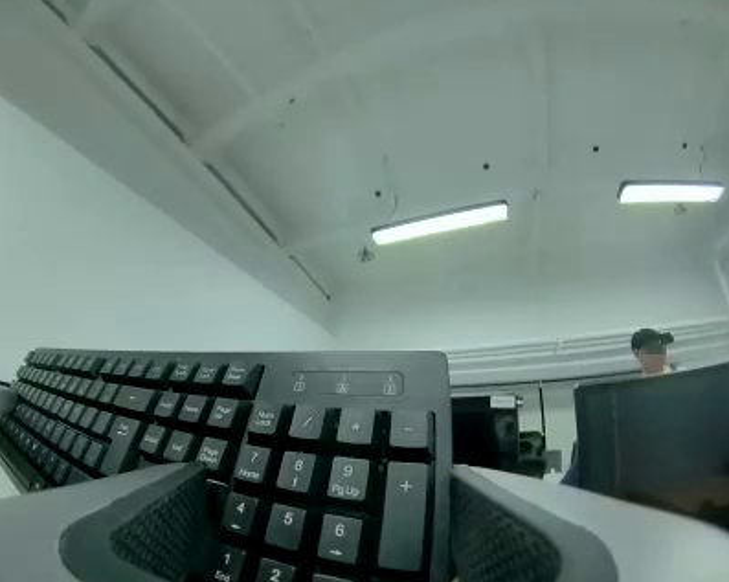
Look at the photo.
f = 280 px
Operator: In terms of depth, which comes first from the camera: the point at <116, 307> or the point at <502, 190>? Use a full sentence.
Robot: In the comparison between the point at <116, 307> and the point at <502, 190>, the closer to the camera is the point at <116, 307>.
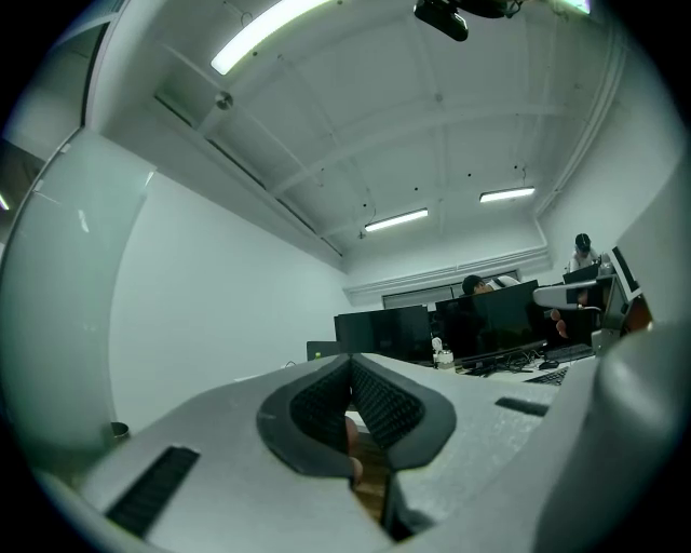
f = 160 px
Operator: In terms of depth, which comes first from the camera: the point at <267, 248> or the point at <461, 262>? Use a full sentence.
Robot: In the comparison between the point at <267, 248> and the point at <461, 262>, the closer to the camera is the point at <267, 248>.
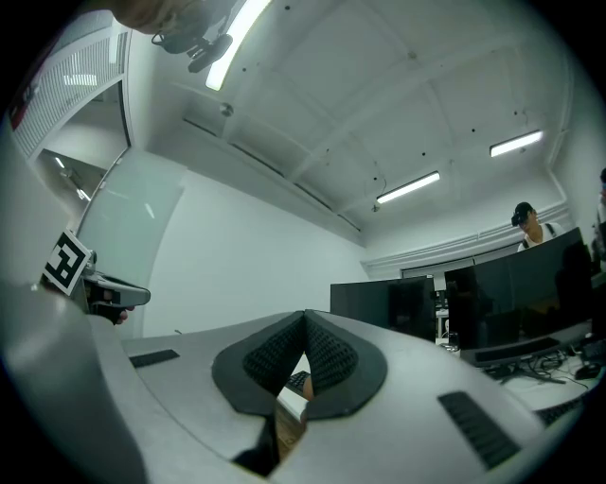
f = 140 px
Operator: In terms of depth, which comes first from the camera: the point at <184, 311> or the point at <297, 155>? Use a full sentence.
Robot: In the comparison between the point at <184, 311> and the point at <297, 155>, the closer to the camera is the point at <184, 311>.
